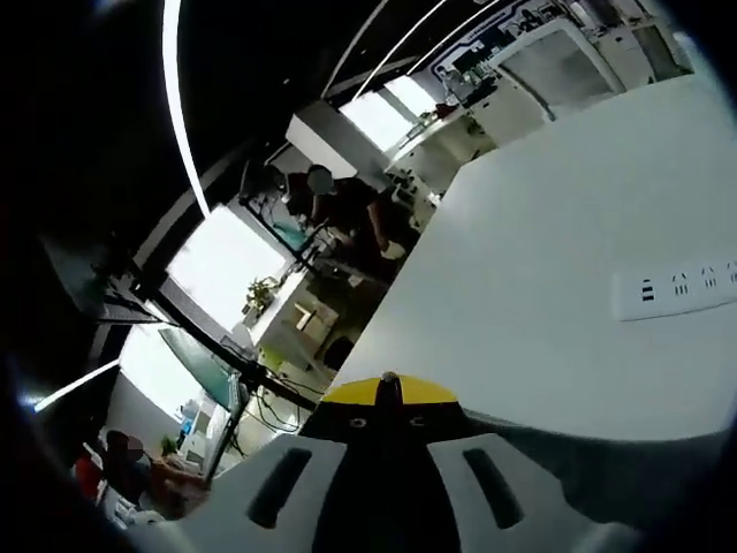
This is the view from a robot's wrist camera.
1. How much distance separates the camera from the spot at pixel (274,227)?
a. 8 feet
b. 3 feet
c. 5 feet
c
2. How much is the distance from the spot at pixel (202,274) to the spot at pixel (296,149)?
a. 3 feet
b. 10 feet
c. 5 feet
b
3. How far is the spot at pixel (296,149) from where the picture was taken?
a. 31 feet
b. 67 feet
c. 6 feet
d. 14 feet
d
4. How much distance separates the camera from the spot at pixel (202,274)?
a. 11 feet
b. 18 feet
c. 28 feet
a
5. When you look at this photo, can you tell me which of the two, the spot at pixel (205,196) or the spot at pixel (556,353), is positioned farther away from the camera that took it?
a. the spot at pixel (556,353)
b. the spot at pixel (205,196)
b
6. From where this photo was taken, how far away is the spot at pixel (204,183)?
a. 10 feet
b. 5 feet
a
